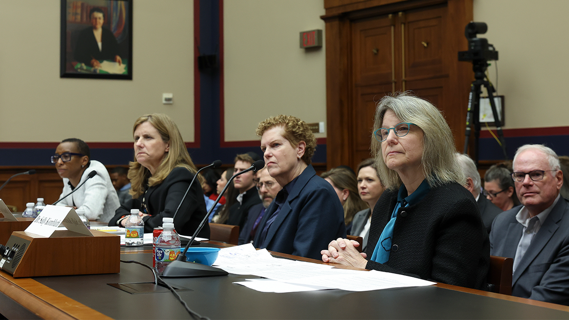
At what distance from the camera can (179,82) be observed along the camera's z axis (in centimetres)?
746

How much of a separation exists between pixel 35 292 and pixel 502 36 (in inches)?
191

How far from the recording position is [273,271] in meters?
1.60

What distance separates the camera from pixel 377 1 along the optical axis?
19.6ft

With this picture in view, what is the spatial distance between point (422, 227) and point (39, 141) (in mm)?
6027

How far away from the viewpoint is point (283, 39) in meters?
6.88

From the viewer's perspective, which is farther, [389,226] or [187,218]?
[187,218]

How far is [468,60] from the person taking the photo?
4906 mm

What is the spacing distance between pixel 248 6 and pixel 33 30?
2520mm

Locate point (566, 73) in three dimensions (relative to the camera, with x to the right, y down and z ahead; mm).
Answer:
(2343, -721, 4891)

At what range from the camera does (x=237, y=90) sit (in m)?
7.32

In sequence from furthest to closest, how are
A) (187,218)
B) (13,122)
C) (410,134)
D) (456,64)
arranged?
(13,122)
(456,64)
(187,218)
(410,134)

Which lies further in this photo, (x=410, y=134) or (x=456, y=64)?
(x=456, y=64)

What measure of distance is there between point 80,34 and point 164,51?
101 centimetres

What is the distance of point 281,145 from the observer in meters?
2.71

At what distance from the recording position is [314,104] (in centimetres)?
662

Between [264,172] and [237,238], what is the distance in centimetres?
150

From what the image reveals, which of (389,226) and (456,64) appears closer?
(389,226)

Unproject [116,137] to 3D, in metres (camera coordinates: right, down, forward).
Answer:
(-2.04, -0.27, 7.17)

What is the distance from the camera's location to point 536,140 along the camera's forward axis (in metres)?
5.02

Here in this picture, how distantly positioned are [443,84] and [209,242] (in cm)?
381

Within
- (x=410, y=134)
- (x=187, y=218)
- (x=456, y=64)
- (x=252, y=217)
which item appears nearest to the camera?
(x=410, y=134)

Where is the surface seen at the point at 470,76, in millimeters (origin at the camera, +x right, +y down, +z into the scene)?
(1718, -772, 5445)
